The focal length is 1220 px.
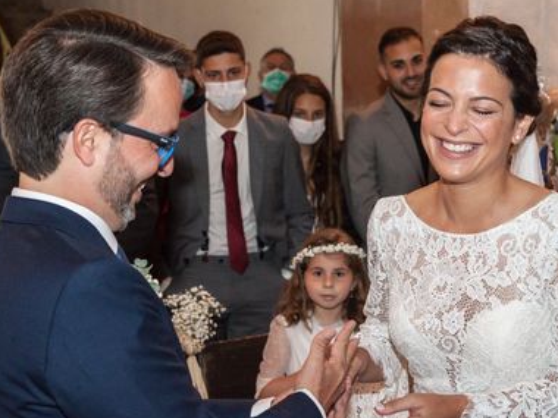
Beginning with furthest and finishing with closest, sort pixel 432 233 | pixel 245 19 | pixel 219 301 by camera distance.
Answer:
pixel 245 19 → pixel 219 301 → pixel 432 233

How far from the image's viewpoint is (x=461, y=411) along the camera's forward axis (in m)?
2.38

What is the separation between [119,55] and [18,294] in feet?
1.42

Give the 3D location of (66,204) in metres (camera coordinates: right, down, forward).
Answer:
(-0.36, -0.01, 2.06)

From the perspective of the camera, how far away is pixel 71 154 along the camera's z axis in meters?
2.07

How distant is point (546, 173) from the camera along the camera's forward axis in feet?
17.1

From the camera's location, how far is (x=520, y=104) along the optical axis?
2666mm

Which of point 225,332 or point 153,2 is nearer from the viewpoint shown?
point 225,332

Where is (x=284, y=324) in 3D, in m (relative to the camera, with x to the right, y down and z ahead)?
(0.02, 0.42, 4.45)

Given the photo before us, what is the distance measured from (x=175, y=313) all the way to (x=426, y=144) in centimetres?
196

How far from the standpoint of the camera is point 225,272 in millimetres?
5624

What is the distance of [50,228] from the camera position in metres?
2.05

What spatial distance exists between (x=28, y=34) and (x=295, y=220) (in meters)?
3.81

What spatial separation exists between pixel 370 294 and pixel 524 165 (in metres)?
1.90

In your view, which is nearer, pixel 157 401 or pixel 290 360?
pixel 157 401

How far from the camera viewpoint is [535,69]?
2696 millimetres

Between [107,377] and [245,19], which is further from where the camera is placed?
[245,19]

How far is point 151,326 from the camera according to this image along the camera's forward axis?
1.98m

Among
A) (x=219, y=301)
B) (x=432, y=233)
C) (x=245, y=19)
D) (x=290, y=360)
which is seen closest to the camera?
(x=432, y=233)

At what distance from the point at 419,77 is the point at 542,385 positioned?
3765mm

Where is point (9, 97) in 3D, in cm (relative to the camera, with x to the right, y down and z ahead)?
(-45, -19, 208)

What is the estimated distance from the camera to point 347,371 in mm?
2544

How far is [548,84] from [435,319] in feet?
15.8
